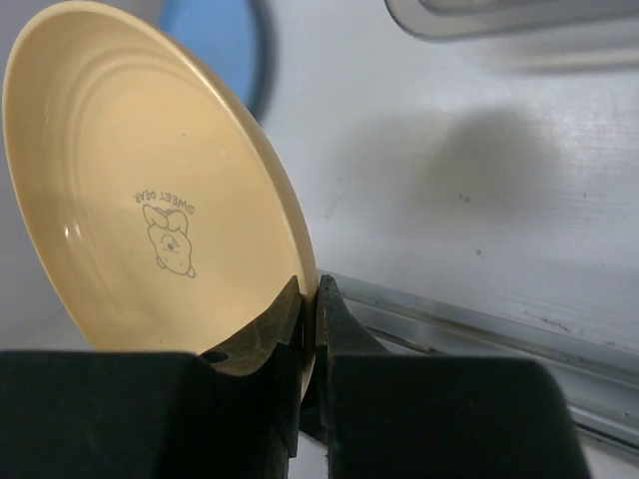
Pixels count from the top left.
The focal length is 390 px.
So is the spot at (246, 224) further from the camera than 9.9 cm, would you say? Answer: yes
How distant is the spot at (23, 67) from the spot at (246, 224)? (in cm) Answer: 12.1 cm
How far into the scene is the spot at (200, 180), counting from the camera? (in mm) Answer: 166 mm
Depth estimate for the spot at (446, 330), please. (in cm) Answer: 31.1 cm
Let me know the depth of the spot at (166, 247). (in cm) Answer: 19.6 cm
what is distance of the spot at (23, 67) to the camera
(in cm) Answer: 16.9 cm
